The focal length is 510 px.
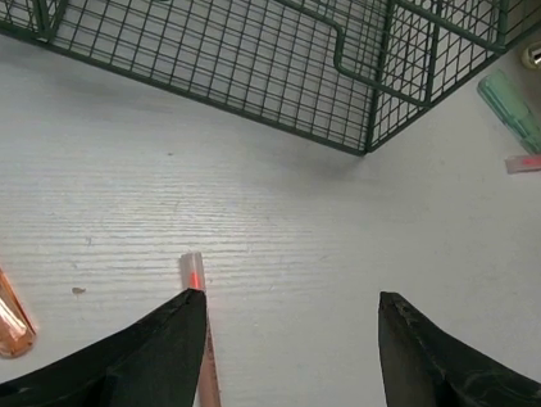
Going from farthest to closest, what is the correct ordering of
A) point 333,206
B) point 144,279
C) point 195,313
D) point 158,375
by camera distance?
point 333,206
point 144,279
point 195,313
point 158,375

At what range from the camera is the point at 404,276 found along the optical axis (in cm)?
36.4

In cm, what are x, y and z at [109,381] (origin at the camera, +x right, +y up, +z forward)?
(-2.6, -2.9, 8.0)

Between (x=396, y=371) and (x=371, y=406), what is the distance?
242 mm

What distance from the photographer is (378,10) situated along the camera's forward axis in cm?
41.6

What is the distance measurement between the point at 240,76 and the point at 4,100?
5.84 inches

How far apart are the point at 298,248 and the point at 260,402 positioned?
0.340ft

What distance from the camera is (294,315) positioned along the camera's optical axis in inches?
13.01

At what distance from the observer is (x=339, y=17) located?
16.03 inches

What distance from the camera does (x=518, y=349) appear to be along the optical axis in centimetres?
37.8

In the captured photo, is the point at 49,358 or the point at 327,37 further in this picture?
the point at 327,37

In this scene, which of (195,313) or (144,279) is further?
(144,279)

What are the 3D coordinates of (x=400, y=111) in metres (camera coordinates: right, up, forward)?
(0.104, 0.073, 0.403)

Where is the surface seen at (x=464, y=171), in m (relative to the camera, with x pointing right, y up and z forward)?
(0.160, 0.027, 0.408)

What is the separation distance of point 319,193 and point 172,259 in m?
0.114

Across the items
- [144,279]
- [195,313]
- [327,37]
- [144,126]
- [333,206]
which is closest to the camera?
[195,313]

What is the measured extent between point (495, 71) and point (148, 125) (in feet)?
0.977

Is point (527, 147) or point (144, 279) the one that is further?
point (527, 147)

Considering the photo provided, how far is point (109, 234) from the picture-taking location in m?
0.309

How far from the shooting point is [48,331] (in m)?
0.285

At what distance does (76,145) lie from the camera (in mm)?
318

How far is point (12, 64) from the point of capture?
1.047 ft

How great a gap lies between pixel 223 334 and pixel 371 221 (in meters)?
0.136
